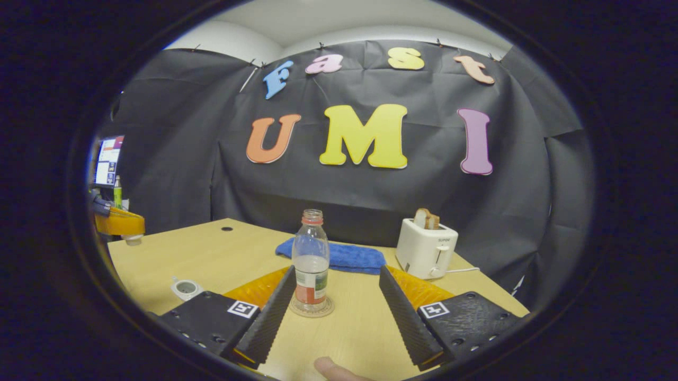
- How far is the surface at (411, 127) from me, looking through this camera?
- 57.3 cm.
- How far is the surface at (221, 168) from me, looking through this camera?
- 91.5 cm.
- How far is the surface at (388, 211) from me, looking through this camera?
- 61.0 cm.
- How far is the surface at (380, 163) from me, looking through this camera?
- 61.6 cm.
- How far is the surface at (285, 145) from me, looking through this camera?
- 78.6 cm.
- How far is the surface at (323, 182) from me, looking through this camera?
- 69.2 cm.
